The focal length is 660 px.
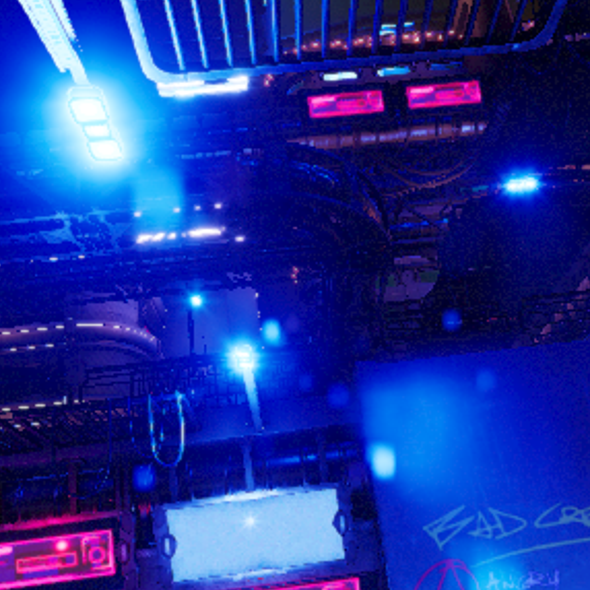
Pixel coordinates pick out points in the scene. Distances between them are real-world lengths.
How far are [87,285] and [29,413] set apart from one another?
19.8 metres

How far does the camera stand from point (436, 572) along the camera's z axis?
11.7 m

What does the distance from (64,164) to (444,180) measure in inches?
1496

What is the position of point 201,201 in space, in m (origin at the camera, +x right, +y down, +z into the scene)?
(-2.89, -2.78, 21.40)

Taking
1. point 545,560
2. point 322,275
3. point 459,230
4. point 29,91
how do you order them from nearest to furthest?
1. point 545,560
2. point 459,230
3. point 322,275
4. point 29,91

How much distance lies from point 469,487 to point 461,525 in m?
0.75

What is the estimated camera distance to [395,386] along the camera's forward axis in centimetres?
1344

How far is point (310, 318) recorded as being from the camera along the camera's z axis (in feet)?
180

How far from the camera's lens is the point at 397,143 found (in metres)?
55.3

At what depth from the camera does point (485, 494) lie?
12.4 meters

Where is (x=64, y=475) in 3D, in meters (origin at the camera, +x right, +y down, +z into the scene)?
(-4.79, 3.83, 13.59)

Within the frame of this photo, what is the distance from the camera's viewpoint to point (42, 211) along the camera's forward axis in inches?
838

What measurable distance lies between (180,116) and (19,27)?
93.9 ft

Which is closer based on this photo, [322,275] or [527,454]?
[527,454]

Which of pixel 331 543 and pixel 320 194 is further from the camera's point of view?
pixel 320 194

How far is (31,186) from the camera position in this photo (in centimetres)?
2145

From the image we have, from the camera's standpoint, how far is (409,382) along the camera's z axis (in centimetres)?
1348

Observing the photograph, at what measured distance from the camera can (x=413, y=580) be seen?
38.3 feet

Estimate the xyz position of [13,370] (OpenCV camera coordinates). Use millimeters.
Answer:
(-16578, 4669, 39446)

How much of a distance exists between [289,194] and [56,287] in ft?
46.7

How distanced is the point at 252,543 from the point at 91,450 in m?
3.77

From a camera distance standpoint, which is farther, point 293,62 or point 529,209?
point 529,209

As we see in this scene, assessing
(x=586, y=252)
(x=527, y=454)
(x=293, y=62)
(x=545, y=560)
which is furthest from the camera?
(x=586, y=252)
